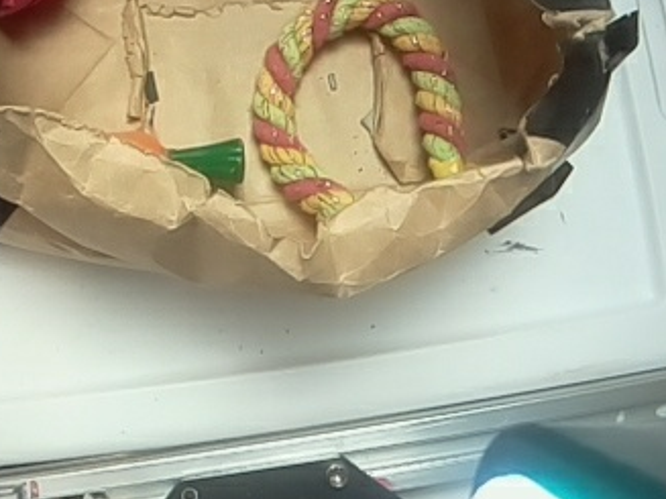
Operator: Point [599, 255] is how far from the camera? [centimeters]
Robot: ~30.7 centimeters.
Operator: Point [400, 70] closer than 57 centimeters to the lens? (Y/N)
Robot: Y.
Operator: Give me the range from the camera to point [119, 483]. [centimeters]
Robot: ~26.4 centimeters.
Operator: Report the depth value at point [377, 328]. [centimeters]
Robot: ~28.8 centimeters.
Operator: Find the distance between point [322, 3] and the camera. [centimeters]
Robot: ~28.9 centimeters.
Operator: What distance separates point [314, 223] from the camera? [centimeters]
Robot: ~28.0 centimeters.
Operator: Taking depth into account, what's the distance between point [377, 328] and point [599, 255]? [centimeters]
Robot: ~10.1 centimeters.
